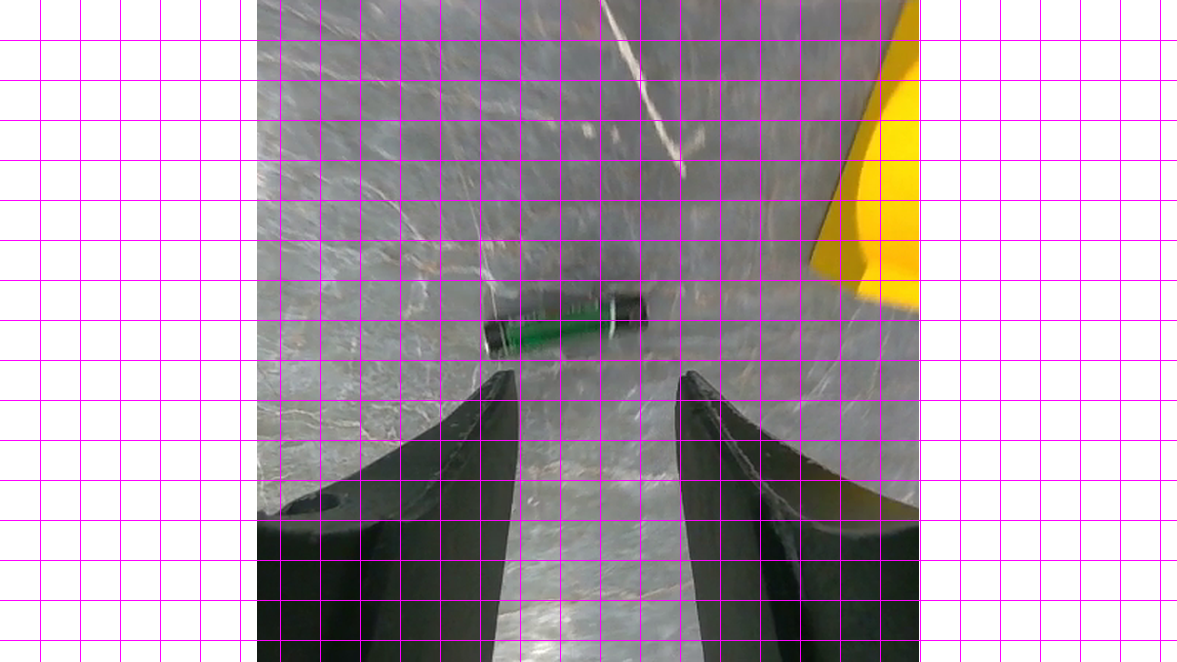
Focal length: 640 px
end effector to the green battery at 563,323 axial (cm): 2
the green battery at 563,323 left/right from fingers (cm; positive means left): +1
